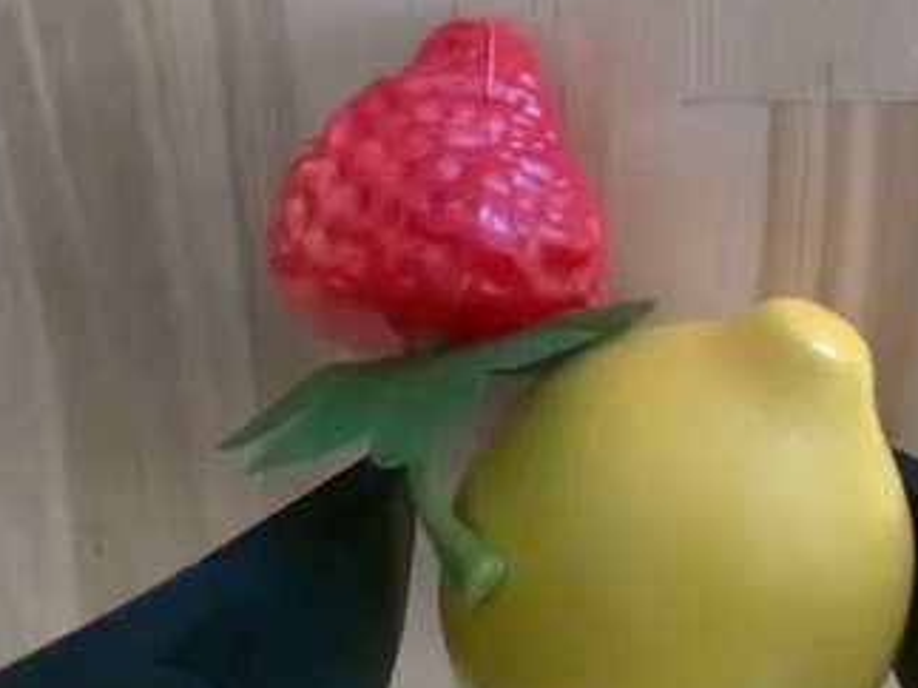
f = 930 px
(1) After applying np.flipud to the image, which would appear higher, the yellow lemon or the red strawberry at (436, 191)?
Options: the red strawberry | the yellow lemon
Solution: the yellow lemon
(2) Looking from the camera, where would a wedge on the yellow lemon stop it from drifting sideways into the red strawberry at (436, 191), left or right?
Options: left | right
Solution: left
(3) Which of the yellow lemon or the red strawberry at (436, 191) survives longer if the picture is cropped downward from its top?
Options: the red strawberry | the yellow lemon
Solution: the yellow lemon
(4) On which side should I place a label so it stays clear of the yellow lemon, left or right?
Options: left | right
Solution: left
